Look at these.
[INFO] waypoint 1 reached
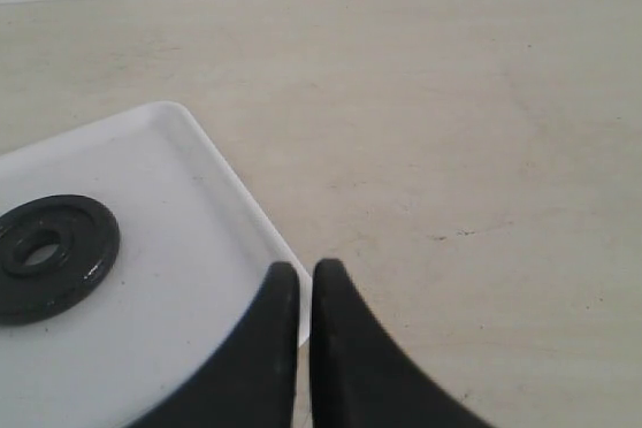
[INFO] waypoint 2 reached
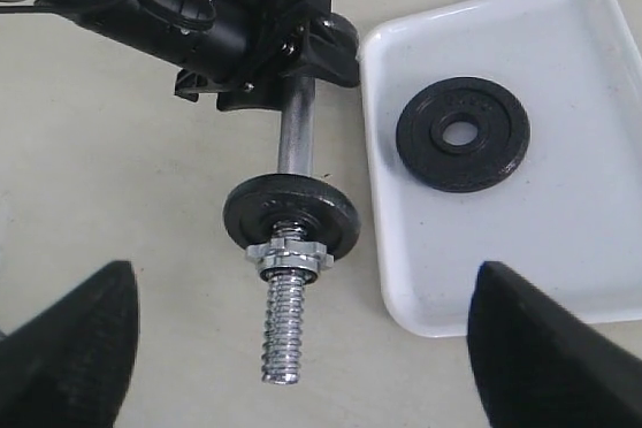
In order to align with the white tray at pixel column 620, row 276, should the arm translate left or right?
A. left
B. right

B. right

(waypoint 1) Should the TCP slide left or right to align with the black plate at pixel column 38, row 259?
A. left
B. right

A. left

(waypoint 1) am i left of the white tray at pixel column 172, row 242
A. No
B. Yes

A. No

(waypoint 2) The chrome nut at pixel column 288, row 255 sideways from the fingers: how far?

Left by 0.3in.

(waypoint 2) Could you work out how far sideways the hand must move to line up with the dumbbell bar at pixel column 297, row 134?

Left by 0.1in.

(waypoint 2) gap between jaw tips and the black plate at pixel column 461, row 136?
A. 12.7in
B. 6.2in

A. 12.7in

